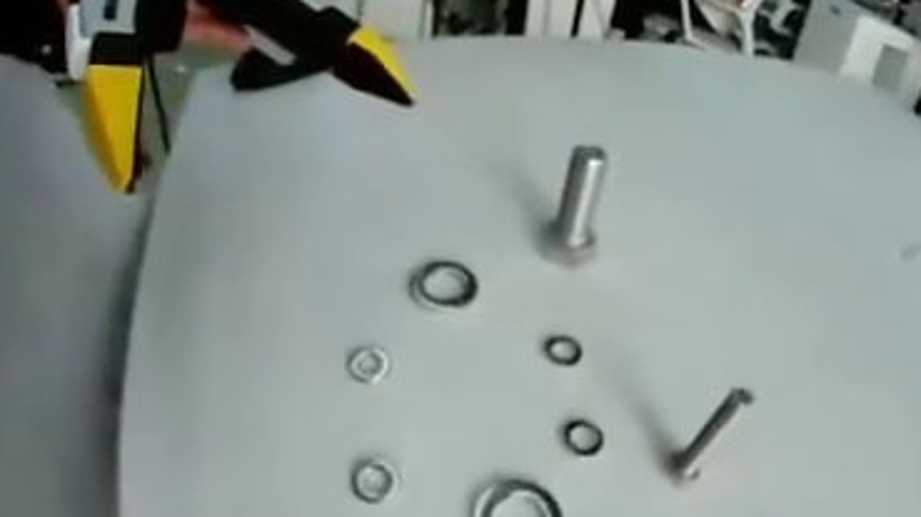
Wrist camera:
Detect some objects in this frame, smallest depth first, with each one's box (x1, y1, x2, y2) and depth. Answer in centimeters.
- metal ring washer: [349, 457, 402, 505]; 19.7 cm
- small metal screw: [669, 387, 754, 482]; 20.3 cm
- metal ring washer: [562, 417, 607, 457]; 21.9 cm
- metal ring washer: [347, 345, 392, 385]; 23.6 cm
- metal ring washer: [544, 335, 584, 367]; 25.1 cm
- metal ring washer: [409, 260, 479, 310]; 27.4 cm
- large metal bolt: [544, 145, 609, 265]; 28.4 cm

